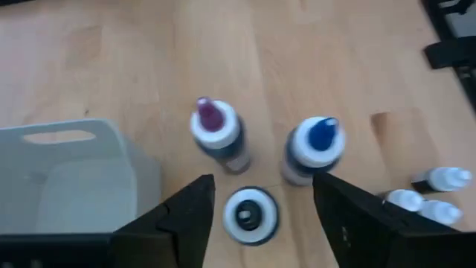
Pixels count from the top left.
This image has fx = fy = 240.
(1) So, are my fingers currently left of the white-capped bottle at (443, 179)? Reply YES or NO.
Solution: YES
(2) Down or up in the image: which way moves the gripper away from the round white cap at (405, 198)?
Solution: up
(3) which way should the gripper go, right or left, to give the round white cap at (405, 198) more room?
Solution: left
